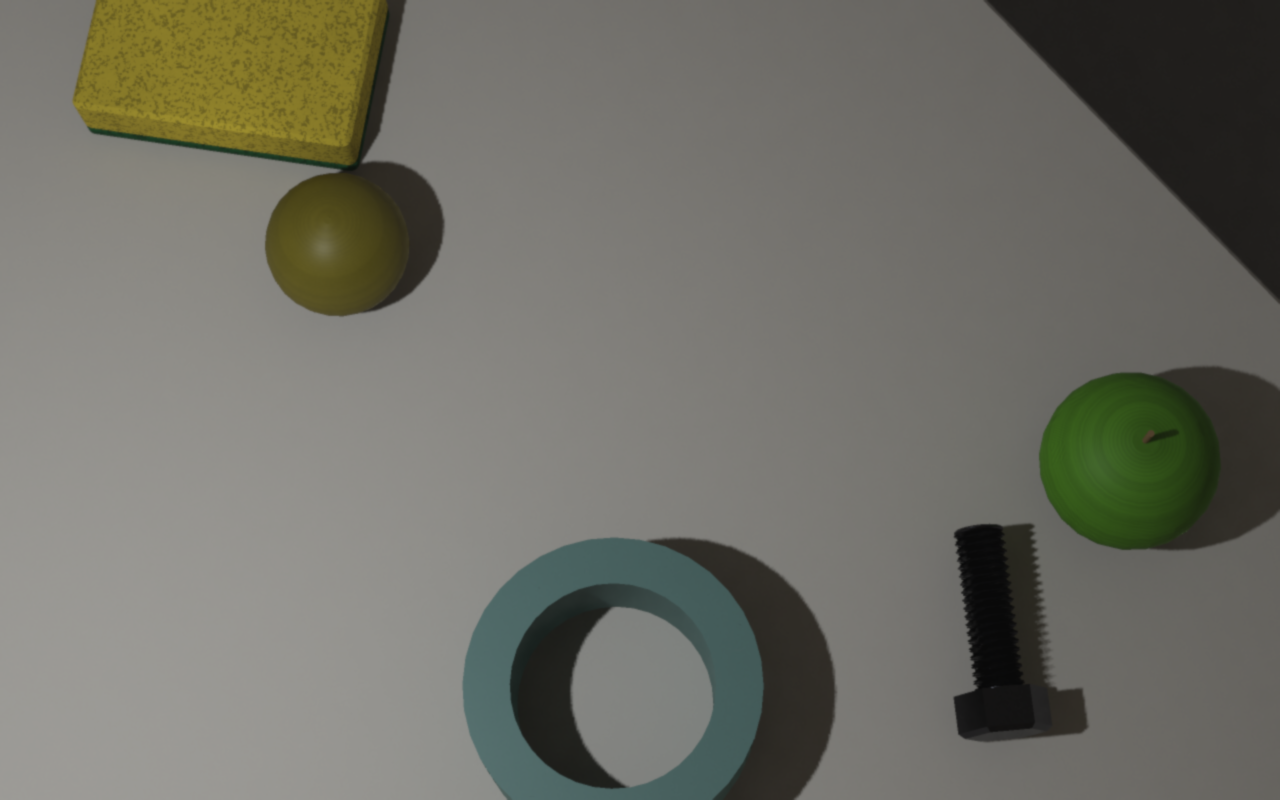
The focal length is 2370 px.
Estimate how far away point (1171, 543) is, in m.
0.93
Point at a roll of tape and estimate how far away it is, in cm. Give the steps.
Position in the image: (607, 585)
Endpoints: (464, 668), (761, 668)
Apparent size = 761 − 464 = 297 px
Actual size ≈ 11.0 cm
Depth = focal length × actual size ÷ apparent size = 2370 × 11.0 ÷ 297 = 87.8 cm
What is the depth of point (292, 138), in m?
0.95
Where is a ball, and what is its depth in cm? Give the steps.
Position in the image: (337, 244)
Endpoints: (265, 244), (408, 244)
Apparent size = 408 − 265 = 143 px
Actual size ≈ 5.5 cm
Depth = focal length × actual size ÷ apparent size = 2370 × 5.5 ÷ 143 = 91.2 cm
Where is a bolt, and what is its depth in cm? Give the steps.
Position in the image: (994, 646)
Endpoints: (977, 525), (1006, 738)
Apparent size = √((1006 − 977)² + (738 − 525)²) = 215 px
Actual size ≈ 8.3 cm
Depth = focal length × actual size ÷ apparent size = 2370 × 8.3 ÷ 215 = 91.5 cm
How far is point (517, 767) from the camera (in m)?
0.86
